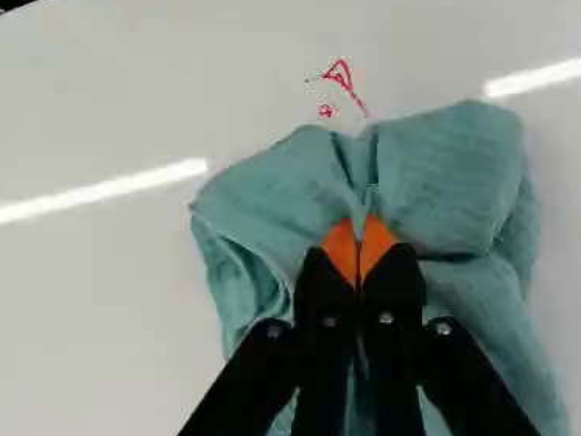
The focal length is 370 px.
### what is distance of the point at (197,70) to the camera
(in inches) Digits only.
10.8

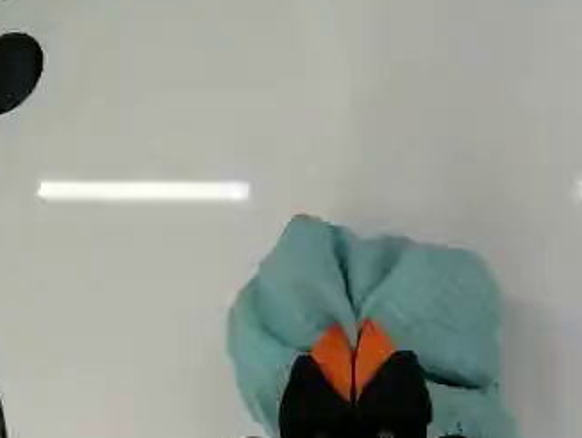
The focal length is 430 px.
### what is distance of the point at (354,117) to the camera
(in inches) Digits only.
13.7

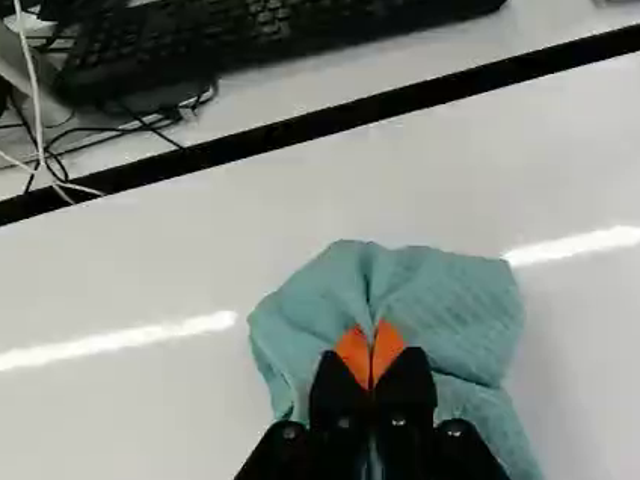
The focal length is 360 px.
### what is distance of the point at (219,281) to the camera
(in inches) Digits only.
11.9

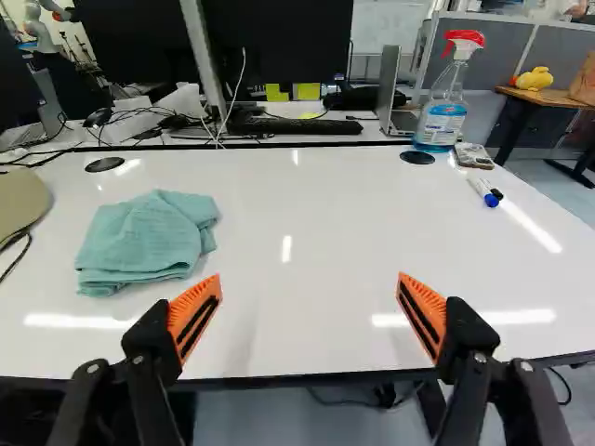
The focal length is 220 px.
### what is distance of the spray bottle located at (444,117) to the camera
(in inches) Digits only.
22.3

